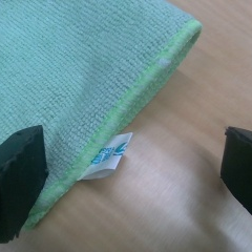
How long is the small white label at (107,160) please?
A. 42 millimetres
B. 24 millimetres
B
